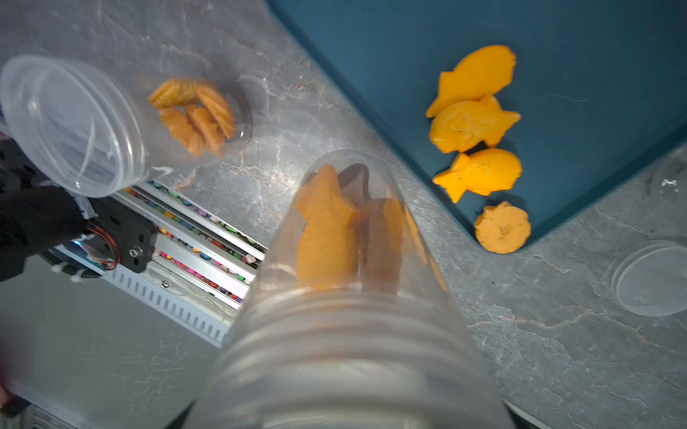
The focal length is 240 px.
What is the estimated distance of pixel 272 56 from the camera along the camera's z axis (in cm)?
20.9

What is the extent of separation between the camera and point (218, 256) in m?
0.289

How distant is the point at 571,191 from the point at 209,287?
0.389m

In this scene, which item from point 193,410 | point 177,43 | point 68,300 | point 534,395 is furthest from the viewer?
point 68,300

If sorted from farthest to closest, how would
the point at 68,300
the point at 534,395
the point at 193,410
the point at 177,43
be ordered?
the point at 68,300 > the point at 534,395 > the point at 177,43 > the point at 193,410

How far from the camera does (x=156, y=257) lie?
300 mm

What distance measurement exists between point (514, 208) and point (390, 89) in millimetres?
139

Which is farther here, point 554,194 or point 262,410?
point 554,194

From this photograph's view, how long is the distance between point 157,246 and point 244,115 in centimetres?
19.7

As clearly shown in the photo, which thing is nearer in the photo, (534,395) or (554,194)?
(554,194)

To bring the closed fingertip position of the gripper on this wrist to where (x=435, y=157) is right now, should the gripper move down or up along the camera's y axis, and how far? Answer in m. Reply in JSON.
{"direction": "up", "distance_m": 0.092}

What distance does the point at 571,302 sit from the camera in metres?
0.235

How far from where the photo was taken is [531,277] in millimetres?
233

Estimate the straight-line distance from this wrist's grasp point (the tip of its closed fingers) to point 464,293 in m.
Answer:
0.200

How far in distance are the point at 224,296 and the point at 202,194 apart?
125mm

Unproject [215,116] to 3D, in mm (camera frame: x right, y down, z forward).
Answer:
(-107, -71, 198)

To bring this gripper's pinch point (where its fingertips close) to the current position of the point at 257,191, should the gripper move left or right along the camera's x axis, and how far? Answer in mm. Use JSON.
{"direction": "left", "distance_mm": 92}

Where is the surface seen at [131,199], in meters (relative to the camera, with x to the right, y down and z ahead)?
(-0.251, -0.010, 0.282)

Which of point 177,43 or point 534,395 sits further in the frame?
point 534,395

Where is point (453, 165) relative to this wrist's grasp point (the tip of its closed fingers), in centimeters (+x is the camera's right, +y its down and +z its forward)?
(9.0, -8.4, 10.7)

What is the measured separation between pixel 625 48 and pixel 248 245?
360 millimetres

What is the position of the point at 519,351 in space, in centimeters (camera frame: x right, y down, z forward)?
(18.9, 14.5, 26.2)

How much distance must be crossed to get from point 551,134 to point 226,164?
0.958ft

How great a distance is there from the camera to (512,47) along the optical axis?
0.180 m

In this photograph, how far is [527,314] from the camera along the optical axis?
0.246m

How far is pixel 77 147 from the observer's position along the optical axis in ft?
0.415

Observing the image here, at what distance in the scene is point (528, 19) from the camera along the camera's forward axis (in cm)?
17.4
